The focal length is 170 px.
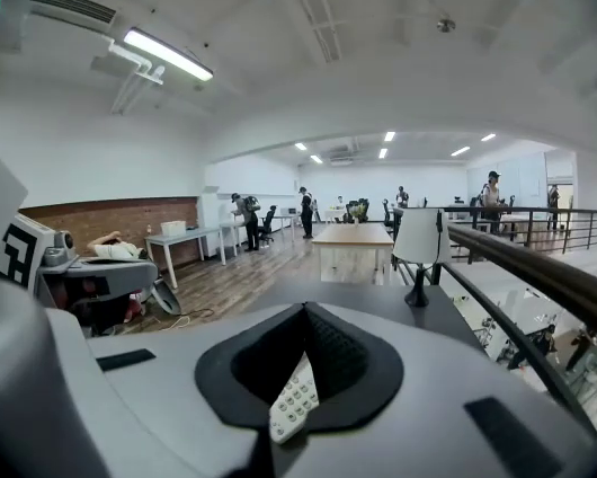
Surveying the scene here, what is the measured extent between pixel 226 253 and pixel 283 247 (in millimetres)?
1496

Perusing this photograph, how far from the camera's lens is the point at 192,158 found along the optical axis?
3064 mm

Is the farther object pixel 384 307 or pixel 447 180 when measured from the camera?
pixel 447 180

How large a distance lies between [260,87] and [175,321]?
12.918 feet

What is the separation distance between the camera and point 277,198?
640.8cm

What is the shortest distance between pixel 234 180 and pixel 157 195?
220.9 cm

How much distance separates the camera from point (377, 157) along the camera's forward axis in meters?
4.764

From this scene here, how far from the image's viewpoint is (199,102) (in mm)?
2425

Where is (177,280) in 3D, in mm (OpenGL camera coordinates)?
(-2119, -761, -2608)

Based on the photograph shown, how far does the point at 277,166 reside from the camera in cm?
613.8

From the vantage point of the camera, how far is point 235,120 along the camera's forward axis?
9.165ft

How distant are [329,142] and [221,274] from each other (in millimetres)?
4791

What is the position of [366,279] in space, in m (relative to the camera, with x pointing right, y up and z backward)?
(1.024, -0.619, -2.432)

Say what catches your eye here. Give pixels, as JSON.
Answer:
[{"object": "telephone", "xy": [295, 397]}]

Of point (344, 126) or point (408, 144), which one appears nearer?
point (344, 126)

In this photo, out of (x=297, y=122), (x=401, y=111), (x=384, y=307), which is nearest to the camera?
(x=384, y=307)

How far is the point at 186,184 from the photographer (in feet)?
10.034

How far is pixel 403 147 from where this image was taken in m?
4.302
